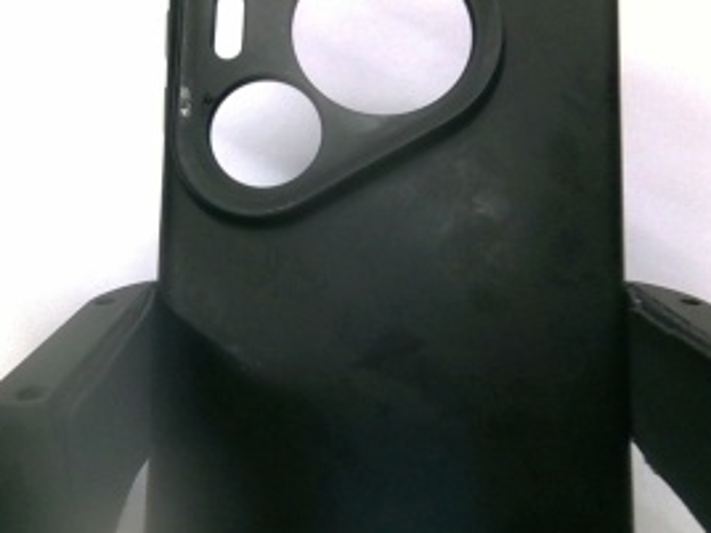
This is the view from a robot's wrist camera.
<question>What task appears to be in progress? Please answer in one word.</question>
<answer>Grasping</answer>
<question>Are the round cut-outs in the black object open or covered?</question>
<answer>The round cut-outs are open, with the white background visible through them.</answer>
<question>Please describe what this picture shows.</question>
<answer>A black phone case with camera cut-outs is seen close up against a white surface, with a dark gripper jaw on either side of it.</answer>
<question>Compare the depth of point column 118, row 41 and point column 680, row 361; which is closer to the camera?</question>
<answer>point column 680, row 361</answer>
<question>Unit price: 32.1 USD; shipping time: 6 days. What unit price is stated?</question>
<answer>32.1 USD</answer>
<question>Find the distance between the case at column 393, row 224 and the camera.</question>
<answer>about 7.7 centimeters</answer>
